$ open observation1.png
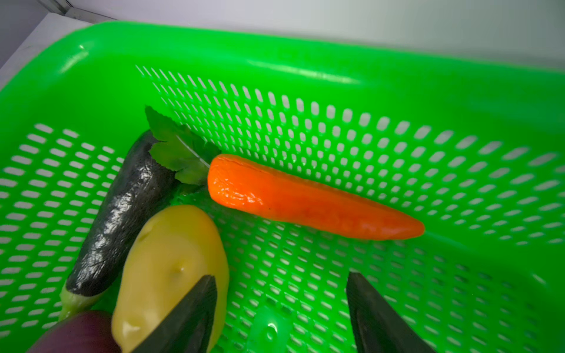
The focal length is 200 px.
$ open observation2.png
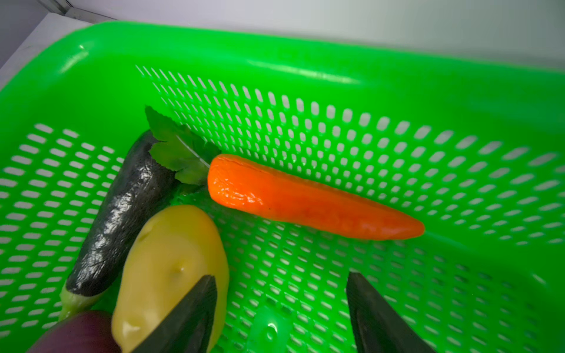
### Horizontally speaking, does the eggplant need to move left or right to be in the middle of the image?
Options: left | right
right

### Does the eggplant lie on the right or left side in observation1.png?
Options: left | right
left

